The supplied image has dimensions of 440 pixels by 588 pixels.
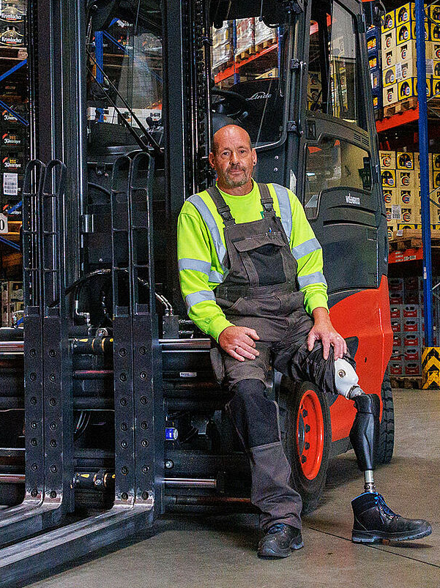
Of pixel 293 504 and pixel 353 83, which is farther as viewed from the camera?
pixel 353 83

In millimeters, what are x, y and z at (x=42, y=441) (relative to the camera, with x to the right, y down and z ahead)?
(-716, 595, 3570)

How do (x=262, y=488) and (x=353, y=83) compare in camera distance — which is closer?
(x=262, y=488)

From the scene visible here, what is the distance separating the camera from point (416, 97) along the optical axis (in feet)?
36.2

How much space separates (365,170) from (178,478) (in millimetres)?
2347

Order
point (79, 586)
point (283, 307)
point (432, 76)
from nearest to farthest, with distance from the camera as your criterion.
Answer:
point (79, 586)
point (283, 307)
point (432, 76)

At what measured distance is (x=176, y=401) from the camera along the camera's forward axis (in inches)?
141

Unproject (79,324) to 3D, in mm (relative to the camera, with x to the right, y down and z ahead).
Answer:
(-620, 136, 3905)

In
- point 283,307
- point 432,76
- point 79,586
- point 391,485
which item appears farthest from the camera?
point 432,76

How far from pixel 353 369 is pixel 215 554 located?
875 millimetres

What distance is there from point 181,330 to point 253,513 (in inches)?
32.5

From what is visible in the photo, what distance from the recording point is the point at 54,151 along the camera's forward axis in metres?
4.04

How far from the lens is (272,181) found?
162 inches

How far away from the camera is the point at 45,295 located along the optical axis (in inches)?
142

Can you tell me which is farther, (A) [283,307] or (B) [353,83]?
(B) [353,83]

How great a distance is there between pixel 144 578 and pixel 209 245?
1304mm

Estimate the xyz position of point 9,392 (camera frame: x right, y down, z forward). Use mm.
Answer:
(-888, 415, 3749)

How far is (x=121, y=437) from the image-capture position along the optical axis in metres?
3.46

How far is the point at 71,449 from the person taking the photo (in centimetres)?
358

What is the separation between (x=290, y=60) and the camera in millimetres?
4161

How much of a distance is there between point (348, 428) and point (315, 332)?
1428 millimetres

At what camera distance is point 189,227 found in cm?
356

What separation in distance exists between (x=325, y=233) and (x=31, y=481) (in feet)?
6.12
